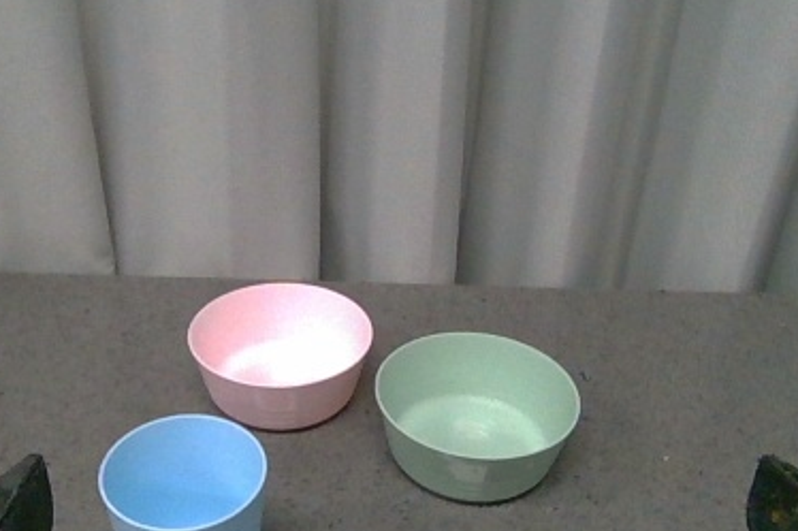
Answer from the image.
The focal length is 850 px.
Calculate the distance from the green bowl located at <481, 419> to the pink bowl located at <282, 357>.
14.6 cm.
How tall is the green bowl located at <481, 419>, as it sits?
4.5 cm.
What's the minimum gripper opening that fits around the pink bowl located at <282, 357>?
11.0 cm.
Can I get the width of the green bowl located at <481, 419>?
11.3 cm.
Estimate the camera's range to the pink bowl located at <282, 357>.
60.1 cm.
